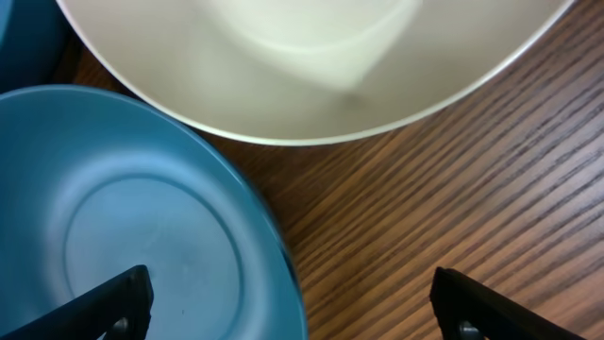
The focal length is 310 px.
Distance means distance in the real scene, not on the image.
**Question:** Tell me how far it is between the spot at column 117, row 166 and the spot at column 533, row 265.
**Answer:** 22.1 centimetres

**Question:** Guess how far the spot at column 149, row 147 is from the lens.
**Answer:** 16.1 centimetres

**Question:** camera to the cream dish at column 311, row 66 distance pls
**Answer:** 15.0 centimetres

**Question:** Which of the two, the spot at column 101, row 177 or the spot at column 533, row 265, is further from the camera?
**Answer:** the spot at column 101, row 177

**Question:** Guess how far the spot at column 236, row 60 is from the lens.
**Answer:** 15.1 centimetres

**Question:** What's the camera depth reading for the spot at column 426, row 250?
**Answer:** 15.3 centimetres

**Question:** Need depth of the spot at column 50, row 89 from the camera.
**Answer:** 12.7 centimetres

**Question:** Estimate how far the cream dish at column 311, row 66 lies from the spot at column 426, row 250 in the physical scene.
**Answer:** 10.8 centimetres

